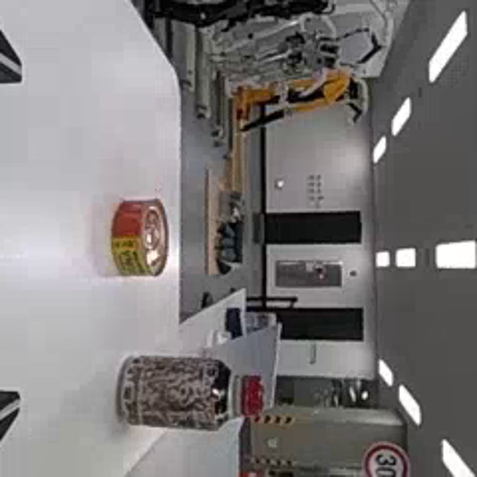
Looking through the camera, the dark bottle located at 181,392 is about 39.9 centimetres away.
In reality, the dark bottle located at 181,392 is 6.3 centimetres wide.
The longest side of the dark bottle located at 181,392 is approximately 13.7 centimetres.
